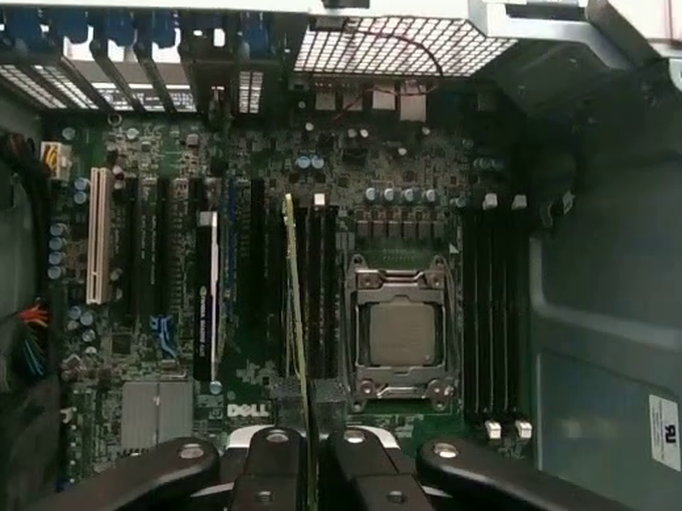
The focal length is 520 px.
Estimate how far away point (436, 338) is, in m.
0.344
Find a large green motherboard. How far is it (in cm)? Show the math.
Location: (162, 365)
Edge pixels: (61, 299), (463, 292)
Span in the image = sqrt((463 - 61)^2 + (299 - 292)^2) = 402 px
Real span: about 26.5 cm
Depth = focal length * real span / span in the image = 520 * 26.5 / 402 = 34.3 cm
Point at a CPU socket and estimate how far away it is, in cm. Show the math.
Location: (401, 327)
Edge pixels: (401, 271), (401, 398)
Span in the image = 398 - 271 = 127 px
Real span: about 8.3 cm
Depth = focal length * real span / span in the image = 520 * 8.3 / 127 = 34.0 cm
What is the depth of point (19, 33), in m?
0.233
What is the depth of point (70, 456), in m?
0.329
